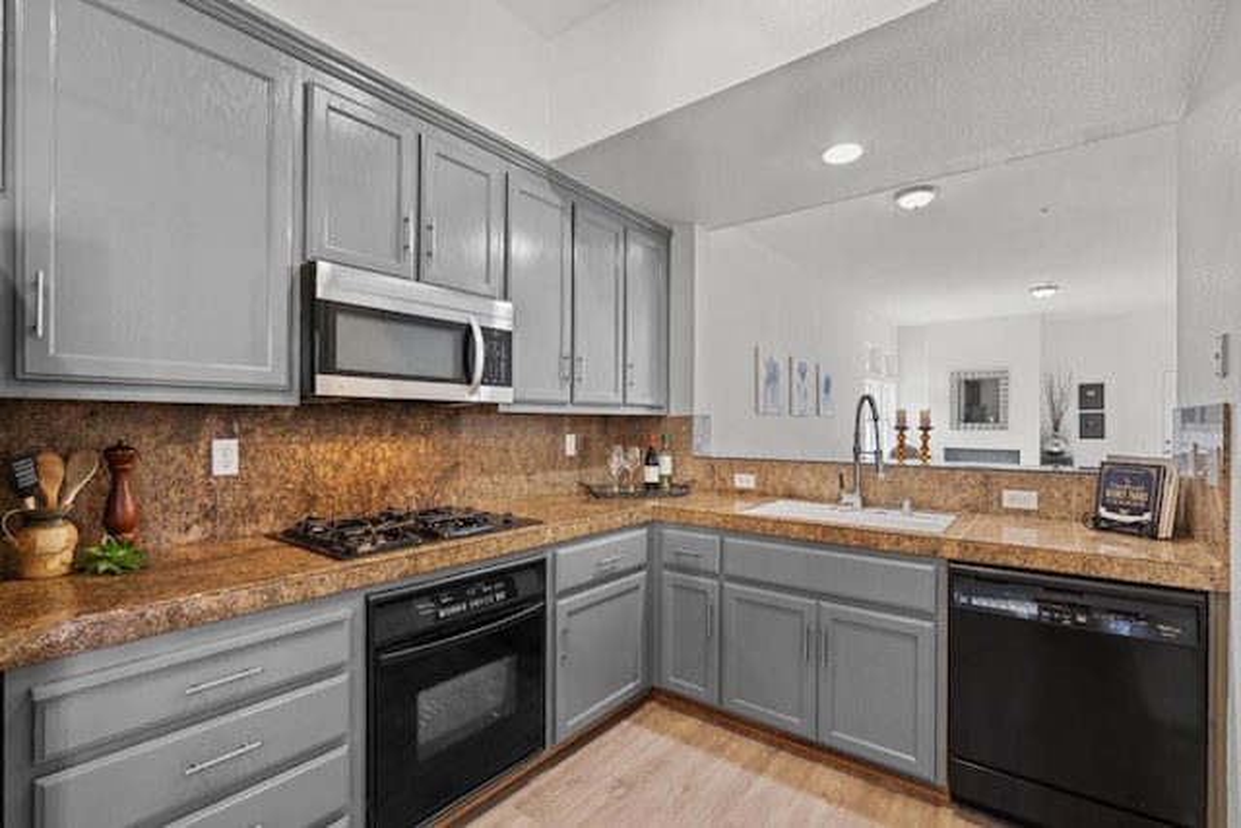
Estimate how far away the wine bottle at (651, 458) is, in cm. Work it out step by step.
Edges: (651, 433), (651, 490)
Physical span parallel to the image plane ≈ 29.7 cm
Apparent span = 490 - 433 = 57 px
Focal length ≈ 610 px
Depth = focal length · physical span / apparent span = 610 · 29.7 / 57 = 317.8 cm
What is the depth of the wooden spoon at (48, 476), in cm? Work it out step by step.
Edges: (49, 450), (55, 510)
Physical span parallel to the image plane ≈ 14.7 cm
Apparent span = √((55 - 49)² + (510 - 450)²) = 60 px
Depth = focal length · physical span / apparent span = 610 · 14.7 / 60 = 149.4 cm
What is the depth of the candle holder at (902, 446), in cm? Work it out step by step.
Edges: (903, 425), (900, 462)
Physical span parallel to the image plane ≈ 19.2 cm
Apparent span = √((903 - 900)² + (462 - 425)²) = 37 px
Depth = focal length · physical span / apparent span = 610 · 19.2 / 37 = 316.5 cm
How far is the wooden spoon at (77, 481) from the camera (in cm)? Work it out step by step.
Edges: (97, 451), (58, 506)
Physical span parallel to the image plane ≈ 17.3 cm
Apparent span = √((97 - 58)² + (506 - 451)²) = 67 px
Depth = focal length · physical span / apparent span = 610 · 17.3 / 67 = 157.5 cm
